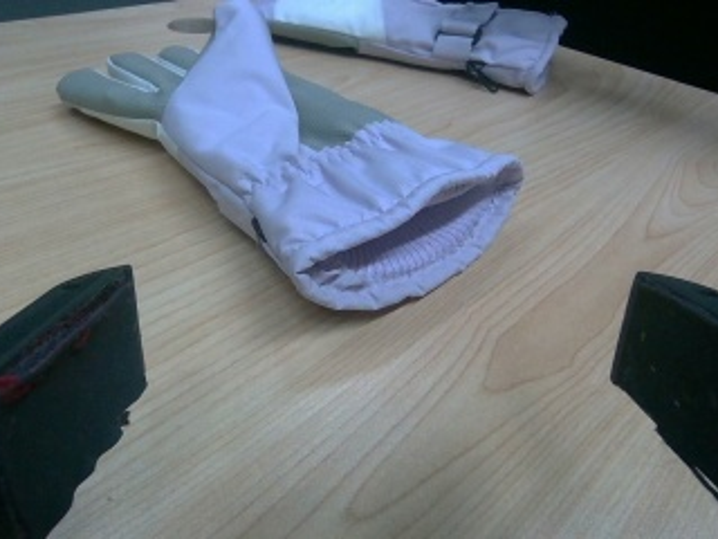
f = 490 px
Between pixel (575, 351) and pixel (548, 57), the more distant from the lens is pixel (548, 57).
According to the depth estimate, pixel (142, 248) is 7.5 inches from the camera.
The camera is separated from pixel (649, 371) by 3.3 inches.
